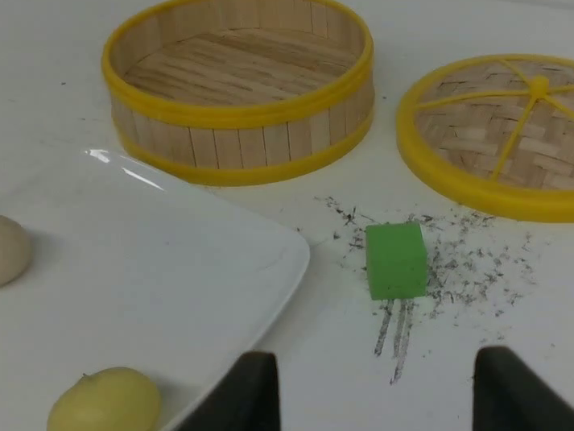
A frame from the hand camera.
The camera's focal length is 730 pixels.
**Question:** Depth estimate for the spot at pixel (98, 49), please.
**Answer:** I'd estimate 75.0 cm.

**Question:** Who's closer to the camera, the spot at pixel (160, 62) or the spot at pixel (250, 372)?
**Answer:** The spot at pixel (250, 372) is nearer.

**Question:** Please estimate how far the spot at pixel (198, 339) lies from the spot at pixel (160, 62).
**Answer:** Around 30.2 cm.

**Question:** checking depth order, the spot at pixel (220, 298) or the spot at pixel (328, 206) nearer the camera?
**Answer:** It looks like the spot at pixel (220, 298) is nearer.

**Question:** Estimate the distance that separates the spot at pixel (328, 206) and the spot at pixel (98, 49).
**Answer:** About 34.5 cm.

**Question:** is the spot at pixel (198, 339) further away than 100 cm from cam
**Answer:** no

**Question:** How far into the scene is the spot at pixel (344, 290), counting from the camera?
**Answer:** I'd say 46.6 cm.

